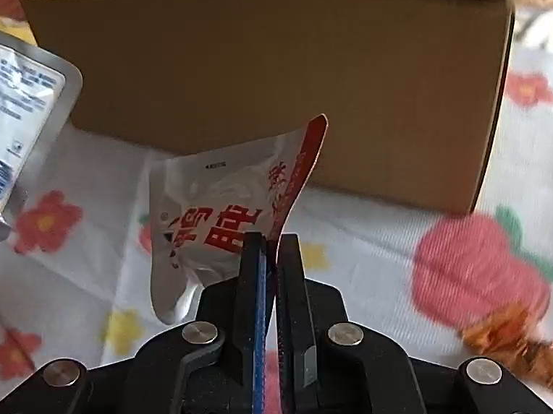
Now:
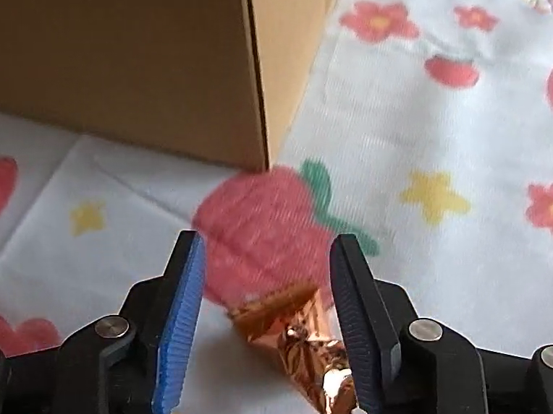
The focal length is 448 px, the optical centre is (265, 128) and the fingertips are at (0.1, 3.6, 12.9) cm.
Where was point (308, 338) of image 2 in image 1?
[541, 341]
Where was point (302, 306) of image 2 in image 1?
[524, 322]
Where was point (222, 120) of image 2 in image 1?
[434, 170]
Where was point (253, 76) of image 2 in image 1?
[484, 133]
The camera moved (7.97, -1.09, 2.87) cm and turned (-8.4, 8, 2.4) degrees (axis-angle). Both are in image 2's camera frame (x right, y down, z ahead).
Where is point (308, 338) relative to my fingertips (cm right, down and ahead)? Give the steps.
Same point in image 1: (541, 341)
Lens distortion: too large to triangulate
Depth: about 14.0 cm
Right of the camera: about 1.5 cm
Down from the camera: about 7.1 cm
Offset = (right, down, depth) - fingertips = (1.5, 7.1, 14.0) - (0.1, 3.6, 12.9) = (1.4, 3.5, 1.1) cm
Between the fingers? no
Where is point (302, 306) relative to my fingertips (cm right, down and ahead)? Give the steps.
Same point in image 1: (524, 322)
Lens distortion: too large to triangulate
Depth: about 16.0 cm
Right of the camera: about 1.4 cm
Down from the camera: about 6.8 cm
Offset = (right, down, depth) - fingertips = (1.4, 6.8, 16.0) - (0.1, 3.6, 12.9) = (1.3, 3.2, 3.1) cm
Between the fingers? no
